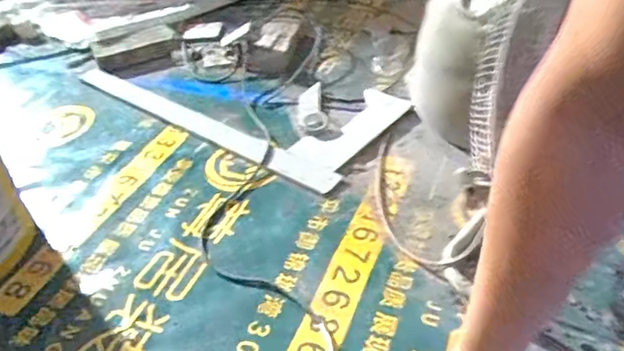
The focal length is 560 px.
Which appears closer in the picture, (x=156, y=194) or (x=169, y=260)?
(x=169, y=260)

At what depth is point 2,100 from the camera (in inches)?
53.06

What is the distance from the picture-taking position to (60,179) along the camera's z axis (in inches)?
43.16

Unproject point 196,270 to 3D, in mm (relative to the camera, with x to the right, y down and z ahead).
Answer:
(-183, 150, 882)

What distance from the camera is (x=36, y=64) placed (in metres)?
1.43

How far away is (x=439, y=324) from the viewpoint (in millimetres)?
774

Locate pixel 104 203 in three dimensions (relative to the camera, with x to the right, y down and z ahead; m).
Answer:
(-0.379, 0.052, 1.018)

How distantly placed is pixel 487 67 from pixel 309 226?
41.4cm

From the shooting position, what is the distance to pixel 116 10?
1.55m

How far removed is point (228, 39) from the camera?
1389 millimetres

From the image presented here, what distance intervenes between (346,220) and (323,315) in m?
0.20

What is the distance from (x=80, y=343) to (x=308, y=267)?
34.7cm

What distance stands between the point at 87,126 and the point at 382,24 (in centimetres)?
79.5

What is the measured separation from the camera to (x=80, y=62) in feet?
4.62

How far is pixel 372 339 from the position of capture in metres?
0.77

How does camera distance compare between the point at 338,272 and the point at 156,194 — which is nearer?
the point at 338,272

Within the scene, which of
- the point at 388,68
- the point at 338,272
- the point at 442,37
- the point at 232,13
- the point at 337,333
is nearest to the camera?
the point at 337,333

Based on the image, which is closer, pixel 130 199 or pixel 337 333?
pixel 337 333

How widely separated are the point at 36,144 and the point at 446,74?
0.87 meters

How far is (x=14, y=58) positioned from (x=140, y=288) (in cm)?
93.9

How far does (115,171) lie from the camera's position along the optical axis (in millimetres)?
1088

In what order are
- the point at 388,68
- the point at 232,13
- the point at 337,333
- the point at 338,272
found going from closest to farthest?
the point at 337,333 → the point at 338,272 → the point at 388,68 → the point at 232,13

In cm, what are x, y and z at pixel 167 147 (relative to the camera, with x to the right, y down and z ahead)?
(-29.7, -5.7, 114.8)
